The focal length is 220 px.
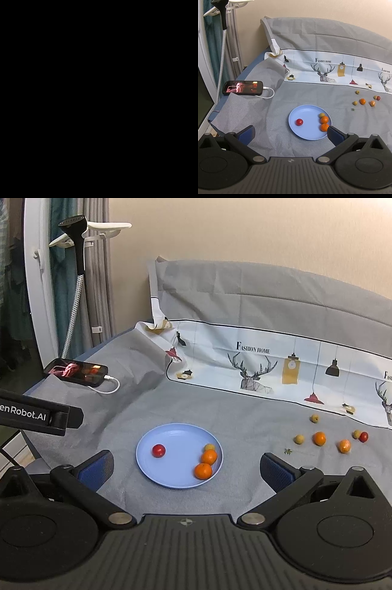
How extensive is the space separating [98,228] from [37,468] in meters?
0.828

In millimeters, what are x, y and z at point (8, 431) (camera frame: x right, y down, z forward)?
(-1045, 199, 927)

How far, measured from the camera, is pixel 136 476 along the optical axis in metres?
0.453

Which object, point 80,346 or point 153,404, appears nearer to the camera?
point 153,404

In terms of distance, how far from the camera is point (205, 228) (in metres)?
0.801

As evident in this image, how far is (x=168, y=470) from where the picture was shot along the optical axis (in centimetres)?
47.8

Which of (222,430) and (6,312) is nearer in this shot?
(222,430)

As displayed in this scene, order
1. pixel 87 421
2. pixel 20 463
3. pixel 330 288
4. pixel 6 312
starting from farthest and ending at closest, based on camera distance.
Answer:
1. pixel 6 312
2. pixel 20 463
3. pixel 330 288
4. pixel 87 421

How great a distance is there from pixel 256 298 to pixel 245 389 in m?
0.335

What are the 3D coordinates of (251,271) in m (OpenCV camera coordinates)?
(0.206, -0.448, 0.722)

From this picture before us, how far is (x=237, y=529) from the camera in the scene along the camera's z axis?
0.052 m

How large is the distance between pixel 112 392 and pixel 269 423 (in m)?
0.436

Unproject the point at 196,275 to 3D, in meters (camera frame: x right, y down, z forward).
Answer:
(0.006, -0.457, 0.785)

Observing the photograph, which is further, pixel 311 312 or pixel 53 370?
pixel 311 312

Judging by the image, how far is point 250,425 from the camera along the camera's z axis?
623mm

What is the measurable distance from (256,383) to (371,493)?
0.759 metres

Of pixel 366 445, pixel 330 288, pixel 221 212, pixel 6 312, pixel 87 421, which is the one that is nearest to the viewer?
pixel 87 421

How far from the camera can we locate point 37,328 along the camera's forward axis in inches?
38.28

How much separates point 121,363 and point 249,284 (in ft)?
1.746

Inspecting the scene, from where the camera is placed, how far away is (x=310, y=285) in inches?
26.26

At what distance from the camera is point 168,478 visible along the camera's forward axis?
0.460m

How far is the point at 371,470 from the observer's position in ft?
1.509

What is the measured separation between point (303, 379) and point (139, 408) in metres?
0.596
